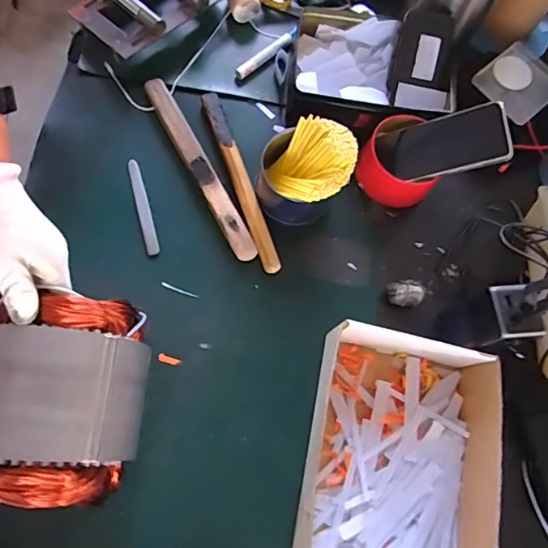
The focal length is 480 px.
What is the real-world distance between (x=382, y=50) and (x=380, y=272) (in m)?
0.307

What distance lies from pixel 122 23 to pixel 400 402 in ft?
1.975

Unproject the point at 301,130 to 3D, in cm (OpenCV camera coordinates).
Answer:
(3.2, -17.3, 56.8)

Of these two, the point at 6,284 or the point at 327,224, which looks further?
the point at 327,224

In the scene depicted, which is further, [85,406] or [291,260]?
[291,260]

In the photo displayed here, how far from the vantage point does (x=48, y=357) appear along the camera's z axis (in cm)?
38.2

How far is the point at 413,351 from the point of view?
21.86 inches

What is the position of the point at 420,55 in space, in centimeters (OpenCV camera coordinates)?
(19.4, -29.3, 63.2)

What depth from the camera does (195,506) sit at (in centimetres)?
50.1

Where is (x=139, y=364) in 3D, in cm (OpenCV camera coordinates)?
(-12.5, 8.2, 44.5)

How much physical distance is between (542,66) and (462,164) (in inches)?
10.40

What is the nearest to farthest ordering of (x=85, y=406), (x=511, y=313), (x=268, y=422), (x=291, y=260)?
(x=85, y=406) → (x=511, y=313) → (x=268, y=422) → (x=291, y=260)

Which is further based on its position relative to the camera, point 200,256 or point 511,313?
point 200,256

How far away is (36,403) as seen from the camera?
0.374 metres

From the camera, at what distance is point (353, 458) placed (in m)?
0.537

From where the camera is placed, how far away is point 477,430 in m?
0.545

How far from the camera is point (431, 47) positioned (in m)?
0.625

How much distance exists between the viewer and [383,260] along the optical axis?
0.635 m

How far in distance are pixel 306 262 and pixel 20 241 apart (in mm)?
327

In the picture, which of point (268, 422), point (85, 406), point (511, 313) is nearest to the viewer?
point (85, 406)

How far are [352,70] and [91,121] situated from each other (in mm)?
362

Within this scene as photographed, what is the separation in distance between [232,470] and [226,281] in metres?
0.211

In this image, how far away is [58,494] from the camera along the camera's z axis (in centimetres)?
38.1
